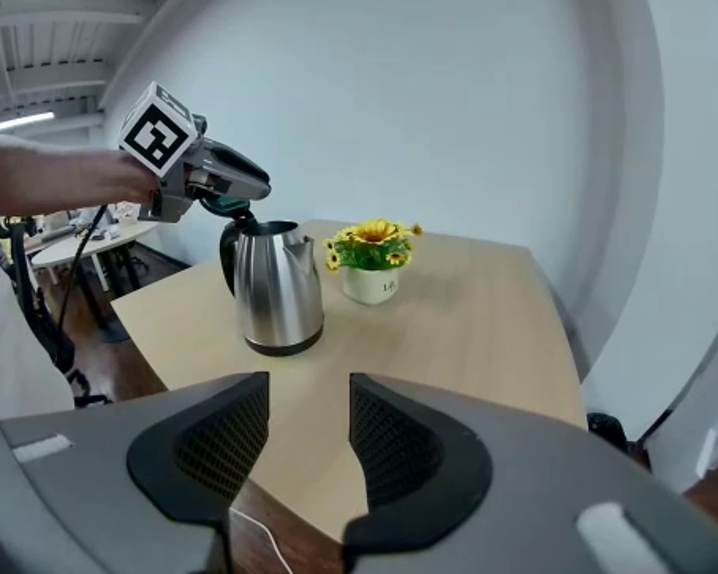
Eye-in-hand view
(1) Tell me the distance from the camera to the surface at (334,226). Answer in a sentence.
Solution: In camera coordinates, the surface at (334,226) has a depth of 1.106 meters.
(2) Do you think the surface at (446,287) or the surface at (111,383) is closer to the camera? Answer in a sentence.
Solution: In this photo, of the surface at (446,287) and the surface at (111,383), the one closer to the camera is the surface at (446,287).
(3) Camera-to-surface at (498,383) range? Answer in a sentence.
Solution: The camera is separated from the surface at (498,383) by 0.356 meters.
